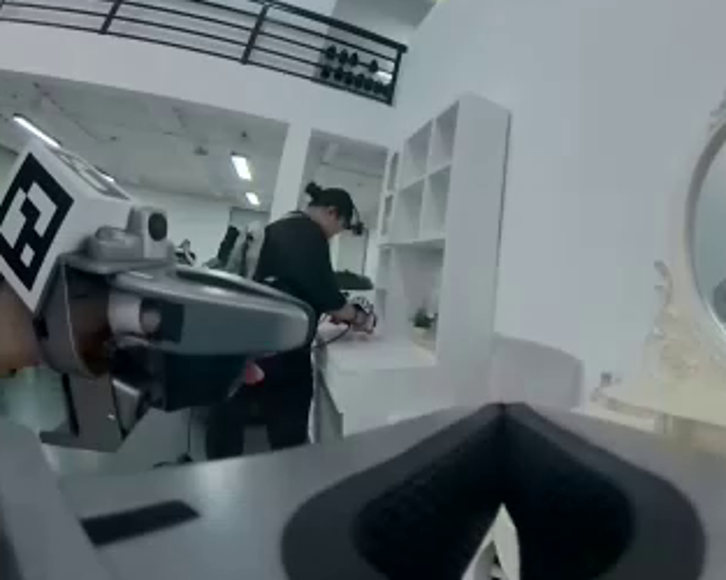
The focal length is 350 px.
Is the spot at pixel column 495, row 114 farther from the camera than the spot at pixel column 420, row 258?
no

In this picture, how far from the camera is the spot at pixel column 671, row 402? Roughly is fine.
0.5 m

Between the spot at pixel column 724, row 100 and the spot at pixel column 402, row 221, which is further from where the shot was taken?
the spot at pixel column 402, row 221

